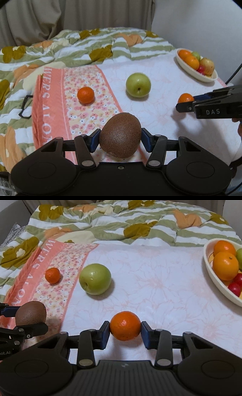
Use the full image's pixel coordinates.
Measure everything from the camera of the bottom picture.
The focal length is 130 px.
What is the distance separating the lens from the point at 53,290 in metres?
0.260

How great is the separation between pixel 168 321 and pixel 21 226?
1.618 meters

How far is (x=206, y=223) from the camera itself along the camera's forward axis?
638 mm

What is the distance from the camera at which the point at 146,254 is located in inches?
10.93

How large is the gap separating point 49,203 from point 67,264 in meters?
1.358

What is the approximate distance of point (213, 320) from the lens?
0.179 meters

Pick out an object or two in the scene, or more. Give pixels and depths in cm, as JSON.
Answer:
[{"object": "white sheet", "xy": [167, 290], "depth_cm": 22.3}]

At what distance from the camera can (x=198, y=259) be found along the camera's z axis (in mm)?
253

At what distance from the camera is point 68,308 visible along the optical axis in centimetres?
23.1

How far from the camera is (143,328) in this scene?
12.2 cm

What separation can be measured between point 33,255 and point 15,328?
28.2 cm

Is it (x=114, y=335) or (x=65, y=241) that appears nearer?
(x=114, y=335)

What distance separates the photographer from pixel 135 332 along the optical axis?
0.132 metres

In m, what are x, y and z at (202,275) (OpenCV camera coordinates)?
(0.165, -0.045, 0.229)

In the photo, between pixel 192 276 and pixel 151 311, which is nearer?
pixel 151 311

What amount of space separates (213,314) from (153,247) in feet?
0.677

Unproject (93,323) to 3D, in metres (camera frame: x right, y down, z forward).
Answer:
(-0.044, 0.042, 0.209)

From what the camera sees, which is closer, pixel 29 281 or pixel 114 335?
pixel 114 335
